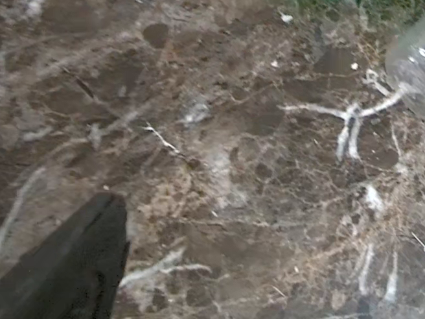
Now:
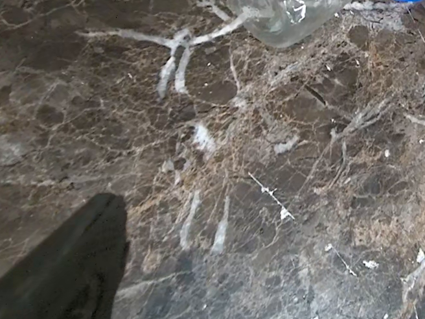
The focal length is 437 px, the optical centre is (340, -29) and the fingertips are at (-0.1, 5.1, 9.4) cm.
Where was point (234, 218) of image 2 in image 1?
[402, 272]
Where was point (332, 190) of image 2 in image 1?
out of view
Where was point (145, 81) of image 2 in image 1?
[326, 147]
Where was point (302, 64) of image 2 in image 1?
out of view
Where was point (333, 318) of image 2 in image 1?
out of view
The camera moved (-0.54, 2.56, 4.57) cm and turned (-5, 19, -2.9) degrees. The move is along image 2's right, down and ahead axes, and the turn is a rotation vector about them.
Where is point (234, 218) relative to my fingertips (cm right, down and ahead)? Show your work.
In image 1: (402, 272)
Lens distortion: small
Corrected for the turn = (402, 272) rotated by (5, -19, 2.9) degrees = (242, 221)
Shift in x = 242 - 234 = 8 px, too small to triangulate
Depth by eye ≈ 22.2 cm
Right of the camera ≈ -5.4 cm
Down from the camera ≈ 11.8 cm
From the fingertips = (right, down, depth) - fingertips = (-5.4, 11.8, 22.2) - (-0.1, 5.1, 9.4) = (-5.3, 6.7, 12.8) cm
If I closed now, would that point be between the fingertips? no
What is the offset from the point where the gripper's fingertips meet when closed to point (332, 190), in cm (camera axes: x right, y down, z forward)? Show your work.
In image 1: out of view, so can't triangulate
Depth by eye ≈ 25.0 cm
Right of the camera ≈ -0.5 cm
Down from the camera ≈ 11.8 cm
From the fingertips = (right, down, depth) - fingertips = (-0.5, 11.8, 25.0) - (-0.1, 5.1, 9.4) = (-0.4, 6.7, 15.6) cm
If I closed now, would that point be between the fingertips? no
